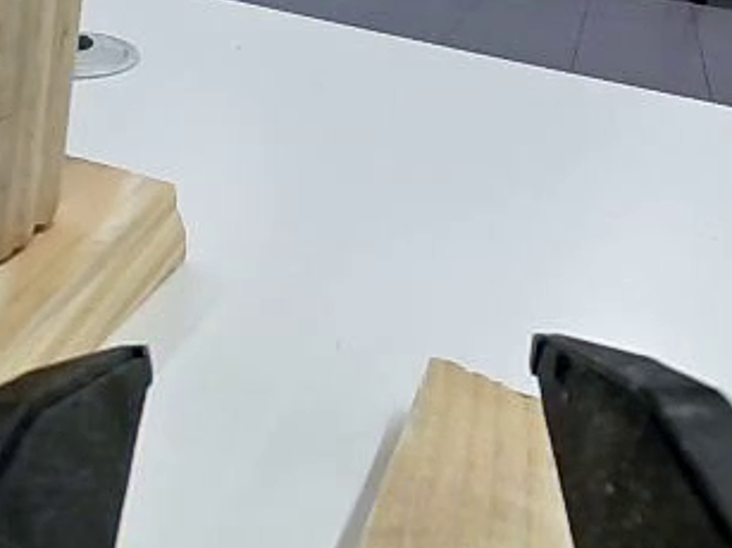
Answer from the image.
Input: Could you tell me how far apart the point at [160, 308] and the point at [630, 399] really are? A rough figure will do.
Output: 15cm
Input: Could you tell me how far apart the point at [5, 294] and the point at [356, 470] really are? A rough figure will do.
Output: 9cm
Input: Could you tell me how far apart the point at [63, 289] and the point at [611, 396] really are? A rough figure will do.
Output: 13cm
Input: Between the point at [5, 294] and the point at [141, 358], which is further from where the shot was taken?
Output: The point at [5, 294]
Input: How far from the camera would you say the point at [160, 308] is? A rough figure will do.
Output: 20cm
